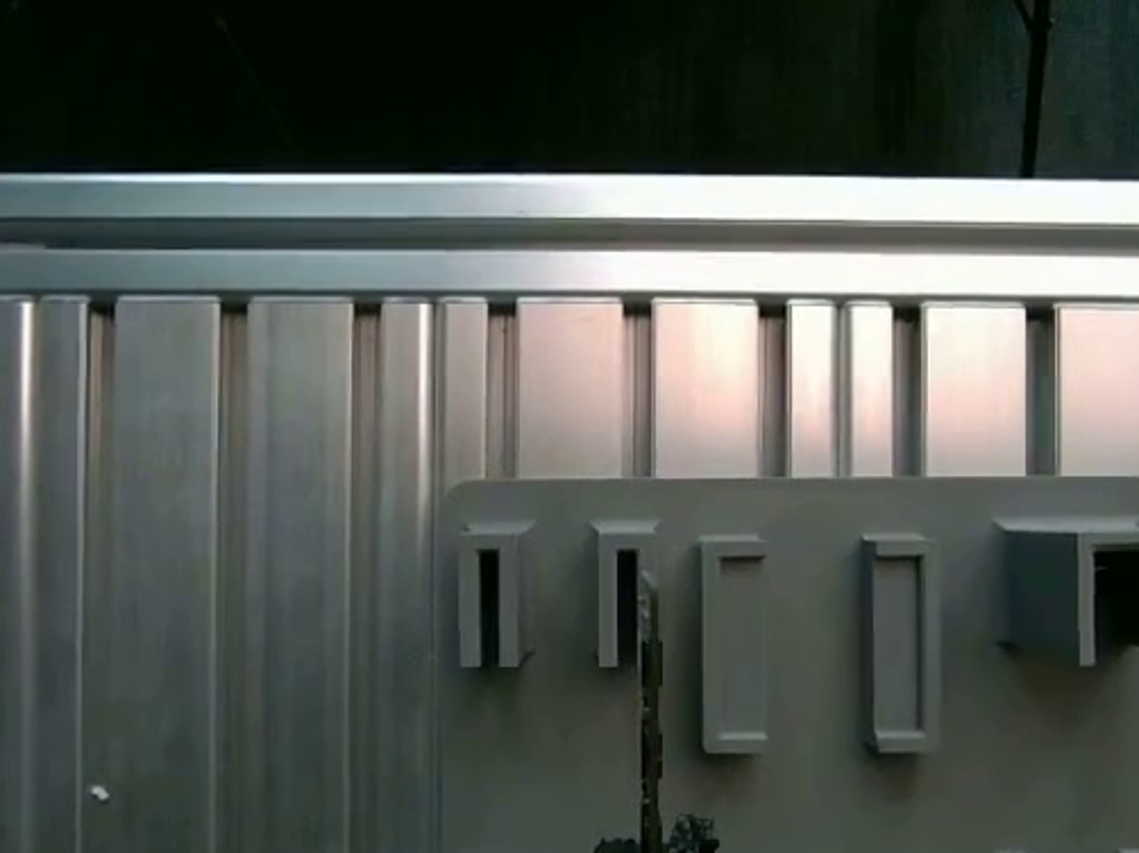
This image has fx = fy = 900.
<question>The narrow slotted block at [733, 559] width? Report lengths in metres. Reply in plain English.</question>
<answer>Edge to edge, the narrow slotted block at [733, 559] spans 0.018 m.</answer>
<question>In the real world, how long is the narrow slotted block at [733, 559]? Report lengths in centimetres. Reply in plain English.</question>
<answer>A ruler laid along the narrow slotted block at [733, 559] would read about 5.8 cm.</answer>
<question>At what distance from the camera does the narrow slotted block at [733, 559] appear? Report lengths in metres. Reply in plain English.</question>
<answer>The narrow slotted block at [733, 559] has a depth from the camera of 0.247 m.</answer>
